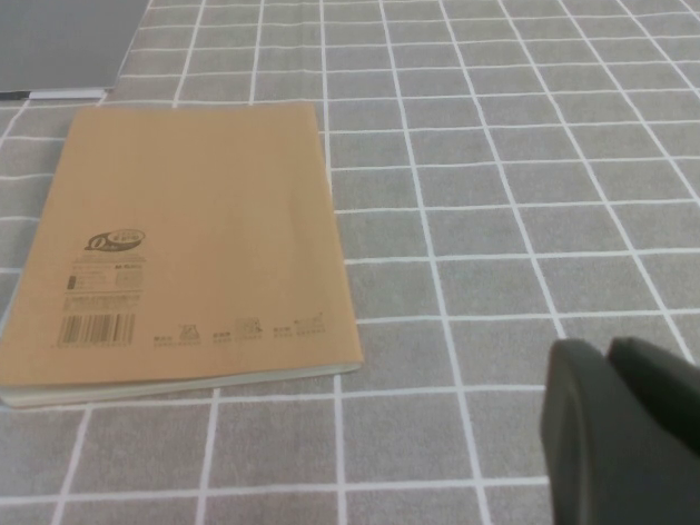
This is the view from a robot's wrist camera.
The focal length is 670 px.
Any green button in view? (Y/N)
N.
